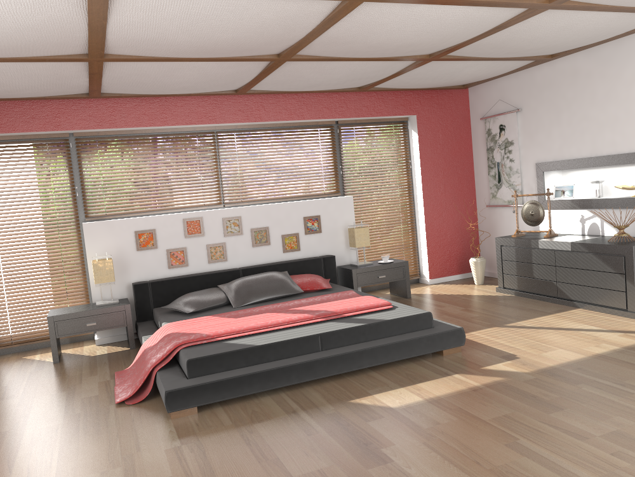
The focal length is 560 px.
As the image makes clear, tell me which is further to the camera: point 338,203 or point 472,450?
point 338,203

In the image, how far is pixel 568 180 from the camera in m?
6.15

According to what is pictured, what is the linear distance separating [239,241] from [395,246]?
2.08m

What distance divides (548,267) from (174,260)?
147 inches

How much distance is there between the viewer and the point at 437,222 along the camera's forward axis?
7.06 metres

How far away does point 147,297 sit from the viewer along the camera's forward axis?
5515 mm

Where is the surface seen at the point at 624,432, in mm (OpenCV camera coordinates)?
(1481, 936, 2712)

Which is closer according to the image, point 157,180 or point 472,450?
point 472,450

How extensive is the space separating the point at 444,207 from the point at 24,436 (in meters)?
5.24

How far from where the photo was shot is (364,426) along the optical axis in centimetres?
307

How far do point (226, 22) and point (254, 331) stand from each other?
2.09 m

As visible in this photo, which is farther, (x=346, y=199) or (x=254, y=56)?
(x=346, y=199)

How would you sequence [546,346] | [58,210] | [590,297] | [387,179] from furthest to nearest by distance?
[387,179] → [58,210] → [590,297] → [546,346]

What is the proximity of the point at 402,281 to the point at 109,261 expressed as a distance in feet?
10.2

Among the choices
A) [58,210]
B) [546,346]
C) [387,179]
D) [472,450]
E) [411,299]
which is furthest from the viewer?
[387,179]

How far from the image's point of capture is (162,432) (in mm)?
3257

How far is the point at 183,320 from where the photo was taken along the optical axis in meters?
4.69

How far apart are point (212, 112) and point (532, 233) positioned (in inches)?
146

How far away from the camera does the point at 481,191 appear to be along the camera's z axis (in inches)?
282

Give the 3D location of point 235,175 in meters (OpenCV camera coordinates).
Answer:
(-0.91, -0.70, 6.27)

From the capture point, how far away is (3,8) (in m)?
2.82

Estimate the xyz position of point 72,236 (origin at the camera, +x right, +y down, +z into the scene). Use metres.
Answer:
(-2.48, -0.02, 5.73)

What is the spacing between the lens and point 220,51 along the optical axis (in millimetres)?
3996
